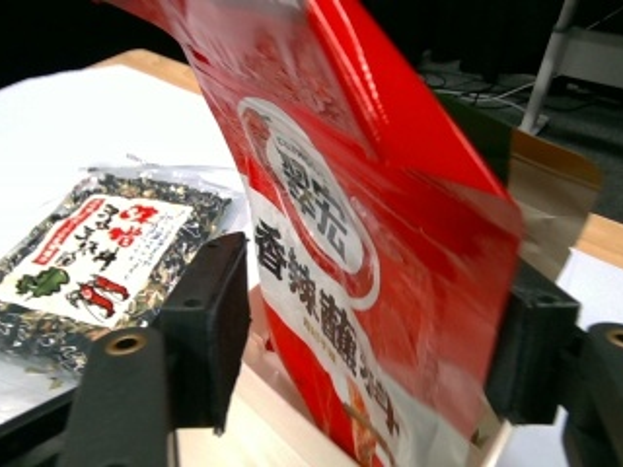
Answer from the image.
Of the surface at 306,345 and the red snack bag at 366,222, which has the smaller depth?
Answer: the red snack bag at 366,222
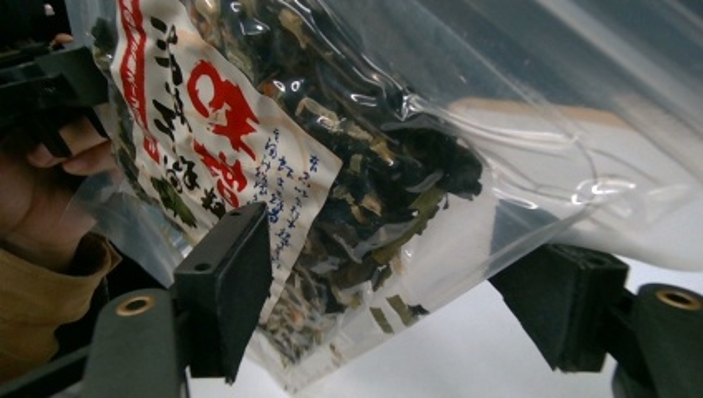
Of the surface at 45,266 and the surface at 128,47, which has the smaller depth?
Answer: the surface at 128,47
